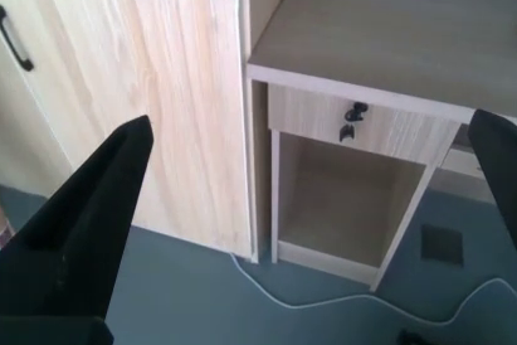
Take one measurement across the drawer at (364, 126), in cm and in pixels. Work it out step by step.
Actual span ≈ 26.6 cm
Edge pixels: (269, 107), (449, 144)
Span in the image = sqrt((449 - 269)^2 + (144 - 107)^2) = 184 px
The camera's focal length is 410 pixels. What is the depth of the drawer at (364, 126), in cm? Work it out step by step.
Depth = focal length * actual span / span in the image = 410 * 26.6 / 184 = 59.3 cm
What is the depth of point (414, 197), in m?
0.71
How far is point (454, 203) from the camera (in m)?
1.13
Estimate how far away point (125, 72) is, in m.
0.64
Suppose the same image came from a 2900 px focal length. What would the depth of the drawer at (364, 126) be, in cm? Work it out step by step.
Depth = focal length * actual span / span in the image = 2900 * 26.6 / 184 = 419.2 cm
